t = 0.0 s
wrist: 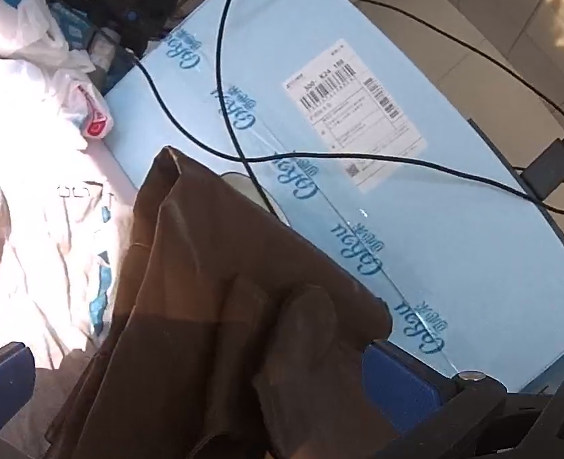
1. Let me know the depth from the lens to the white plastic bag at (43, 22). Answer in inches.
15.5
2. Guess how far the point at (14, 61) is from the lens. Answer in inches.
13.9
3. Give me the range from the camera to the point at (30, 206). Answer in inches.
9.4
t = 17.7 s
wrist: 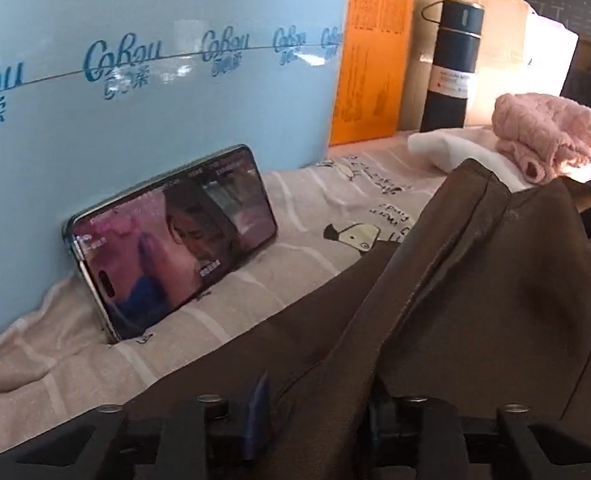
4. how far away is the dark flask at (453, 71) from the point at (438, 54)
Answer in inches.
1.2
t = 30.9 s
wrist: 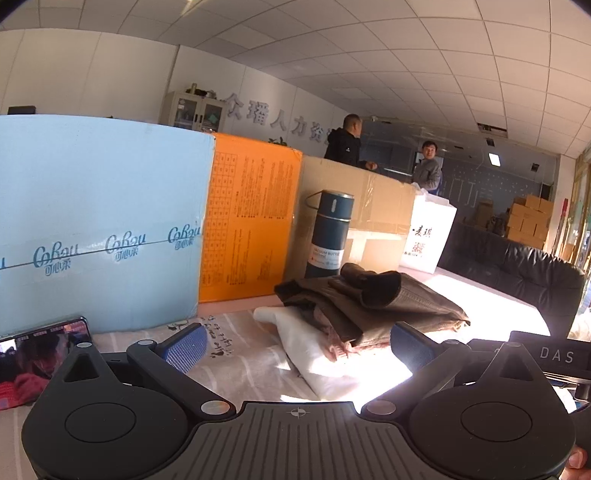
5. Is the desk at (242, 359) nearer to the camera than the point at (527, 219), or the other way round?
desk at (242, 359)
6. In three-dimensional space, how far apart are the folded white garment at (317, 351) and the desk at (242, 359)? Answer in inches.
3.7
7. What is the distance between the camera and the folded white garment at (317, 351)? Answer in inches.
13.0
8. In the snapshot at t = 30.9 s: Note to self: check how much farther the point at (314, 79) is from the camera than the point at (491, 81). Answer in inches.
72.9
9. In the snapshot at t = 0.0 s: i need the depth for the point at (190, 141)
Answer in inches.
18.1
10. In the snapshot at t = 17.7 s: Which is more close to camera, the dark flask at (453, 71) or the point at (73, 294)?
point at (73, 294)
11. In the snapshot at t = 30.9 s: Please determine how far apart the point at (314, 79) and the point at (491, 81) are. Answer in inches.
110.4
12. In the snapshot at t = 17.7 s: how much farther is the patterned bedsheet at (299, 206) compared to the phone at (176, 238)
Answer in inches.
4.2
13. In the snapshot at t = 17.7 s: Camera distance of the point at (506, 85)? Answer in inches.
33.3
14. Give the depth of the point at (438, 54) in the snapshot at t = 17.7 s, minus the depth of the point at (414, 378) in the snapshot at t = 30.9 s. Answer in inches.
21.1
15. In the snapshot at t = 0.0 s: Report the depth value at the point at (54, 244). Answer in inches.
9.7
